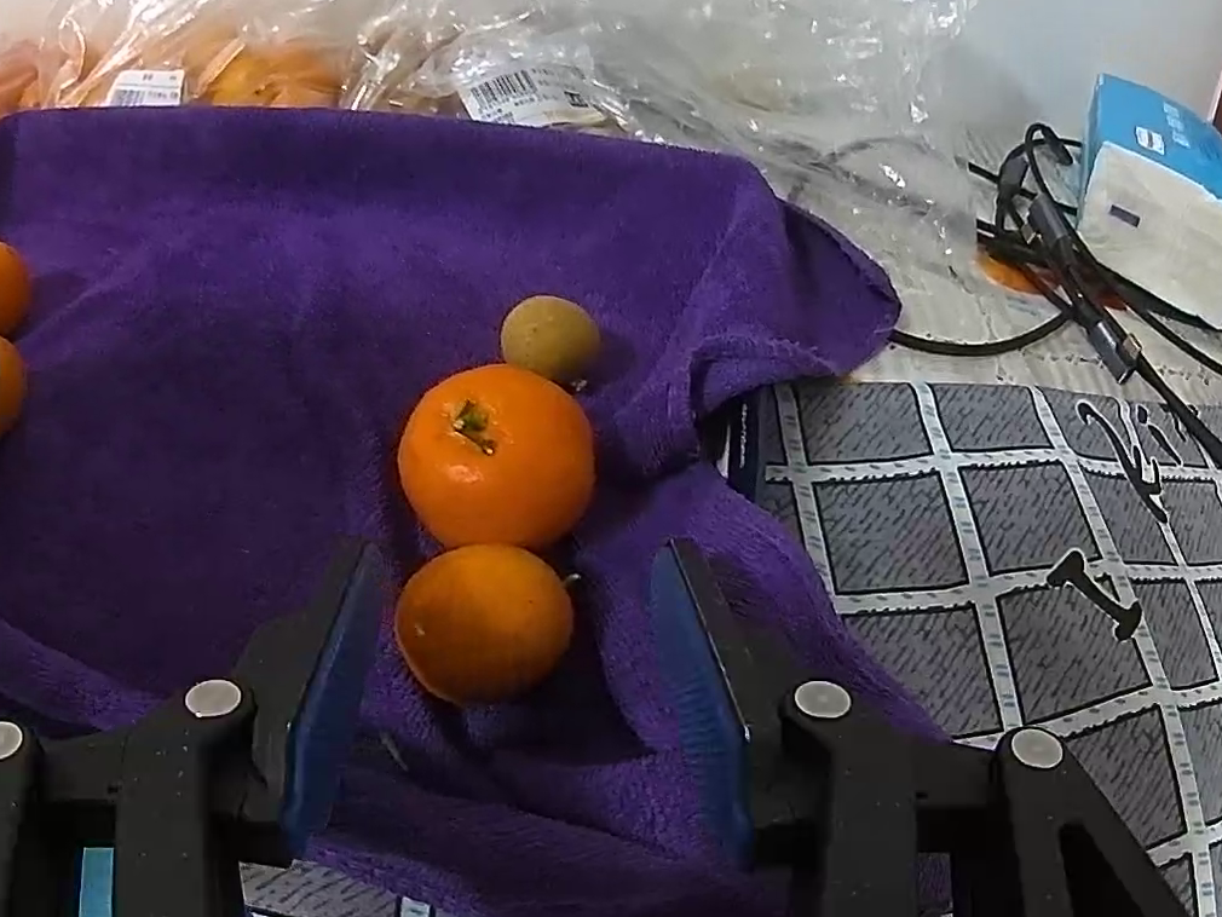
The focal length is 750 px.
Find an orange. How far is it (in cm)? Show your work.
Position in the image: (499, 453)
Opposite edges: (397, 456), (593, 456)
Size in the image = 593 − 397 = 196 px
Physical size ≈ 4.0 cm
Distance from the camera = focal length × physical size / size in the image = 750 × 4.0 / 196 = 15.3 cm
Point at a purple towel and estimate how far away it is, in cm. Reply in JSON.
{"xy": [249, 289], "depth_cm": 22.8}
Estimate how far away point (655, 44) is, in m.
0.276
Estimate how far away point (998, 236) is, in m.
0.258
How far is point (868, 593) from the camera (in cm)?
15.4
